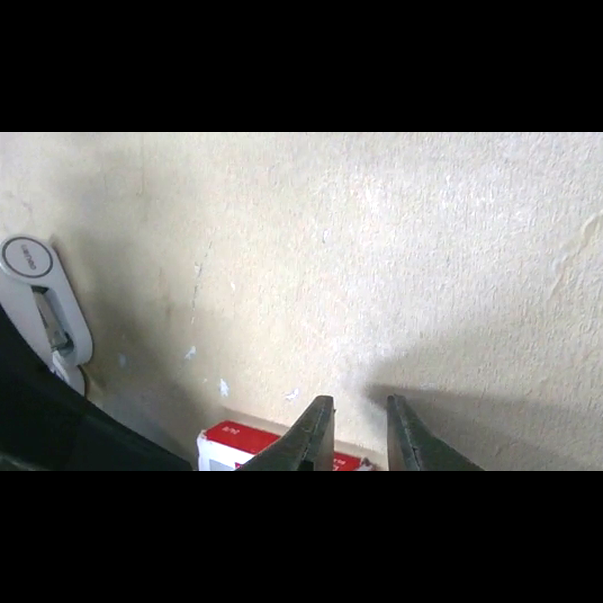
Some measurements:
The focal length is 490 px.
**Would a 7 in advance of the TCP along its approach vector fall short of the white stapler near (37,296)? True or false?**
False

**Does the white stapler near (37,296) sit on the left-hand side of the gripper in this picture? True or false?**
True

